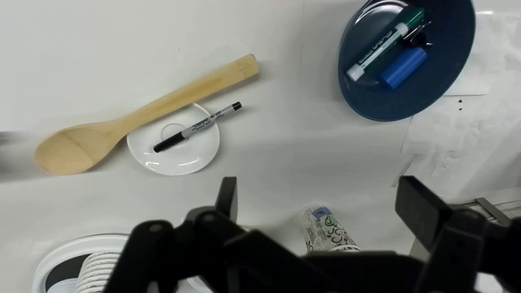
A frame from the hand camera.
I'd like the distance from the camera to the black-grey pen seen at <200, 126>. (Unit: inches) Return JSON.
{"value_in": 15.5}

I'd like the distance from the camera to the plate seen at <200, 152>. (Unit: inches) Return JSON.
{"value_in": 17.1}

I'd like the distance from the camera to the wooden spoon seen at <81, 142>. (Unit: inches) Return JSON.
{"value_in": 14.8}

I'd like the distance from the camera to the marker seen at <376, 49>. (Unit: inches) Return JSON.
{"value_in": 15.6}

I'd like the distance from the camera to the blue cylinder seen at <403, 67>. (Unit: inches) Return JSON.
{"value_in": 16.0}

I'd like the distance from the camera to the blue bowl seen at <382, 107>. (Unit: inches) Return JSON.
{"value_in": 16.3}

